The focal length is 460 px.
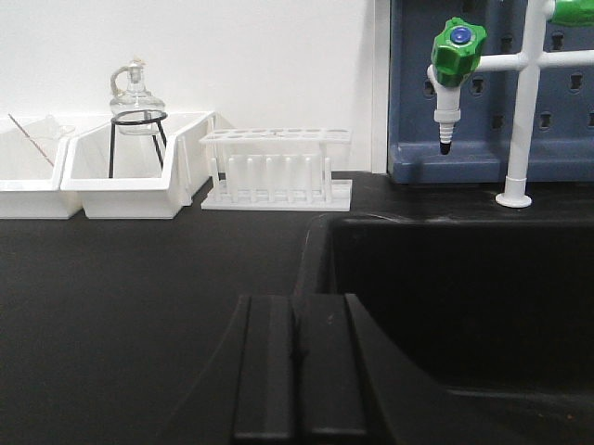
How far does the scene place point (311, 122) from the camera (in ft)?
2.604

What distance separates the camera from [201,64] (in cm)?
77.5

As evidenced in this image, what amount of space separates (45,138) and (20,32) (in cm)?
18.3

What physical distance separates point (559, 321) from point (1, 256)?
73.4 cm

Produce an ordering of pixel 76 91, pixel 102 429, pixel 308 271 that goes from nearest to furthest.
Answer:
pixel 102 429, pixel 308 271, pixel 76 91

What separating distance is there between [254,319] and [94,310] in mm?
411

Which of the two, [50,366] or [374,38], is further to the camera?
[374,38]

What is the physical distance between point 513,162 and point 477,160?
0.233ft

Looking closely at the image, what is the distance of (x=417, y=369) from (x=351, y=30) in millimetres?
716

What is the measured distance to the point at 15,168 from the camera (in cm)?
73.1

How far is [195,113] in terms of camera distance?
31.62 inches

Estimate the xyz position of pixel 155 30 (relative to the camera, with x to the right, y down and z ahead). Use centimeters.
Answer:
(-23.5, -29.5, 76.0)

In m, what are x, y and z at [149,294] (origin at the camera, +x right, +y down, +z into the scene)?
(-0.155, 0.088, 0.483)

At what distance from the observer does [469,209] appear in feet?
2.041

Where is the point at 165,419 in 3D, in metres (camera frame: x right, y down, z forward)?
(-0.094, 0.149, 0.330)

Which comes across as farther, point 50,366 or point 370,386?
point 50,366

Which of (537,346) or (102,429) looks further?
(537,346)

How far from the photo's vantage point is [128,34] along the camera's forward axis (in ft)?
2.521

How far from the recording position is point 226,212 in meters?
0.672

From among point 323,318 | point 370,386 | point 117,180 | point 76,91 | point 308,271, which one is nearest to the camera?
point 370,386

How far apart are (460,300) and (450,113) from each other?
0.315 m

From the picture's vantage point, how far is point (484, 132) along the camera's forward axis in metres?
0.733

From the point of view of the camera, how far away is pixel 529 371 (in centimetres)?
65.5
